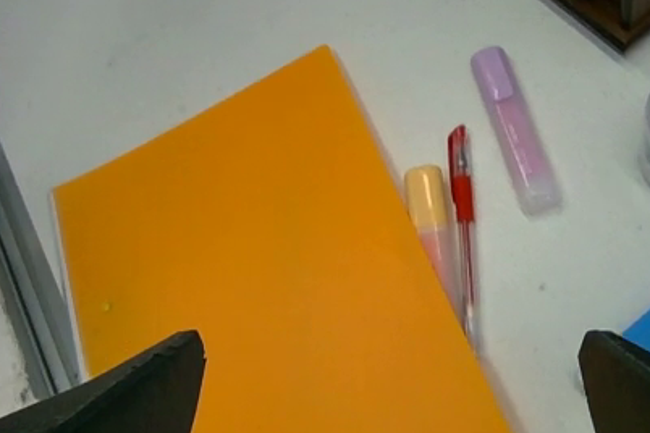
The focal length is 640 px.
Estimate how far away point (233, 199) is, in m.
0.43
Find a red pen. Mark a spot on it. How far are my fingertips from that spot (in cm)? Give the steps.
Where the fingertips would meet: pixel (389, 342), depth ~ 14.9 cm
Red pen: pixel (460, 160), depth ~ 39.4 cm
Forward = object depth - fingertip depth = 39.4 - 14.9 = 24.5 cm
Right of the fingertips ~ 4.0 cm
Down from the fingertips ~ -7.4 cm
Straight-line distance = sqrt(forward**2 + right**2 + down**2) = sqrt(24.5**2 + 4.0**2 + (-7.4)**2) = 25.9 cm
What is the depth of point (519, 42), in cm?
42.1
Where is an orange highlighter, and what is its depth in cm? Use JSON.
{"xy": [424, 181], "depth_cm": 38.5}
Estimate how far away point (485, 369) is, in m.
0.35
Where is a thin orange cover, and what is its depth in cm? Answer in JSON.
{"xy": [251, 228], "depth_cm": 41.7}
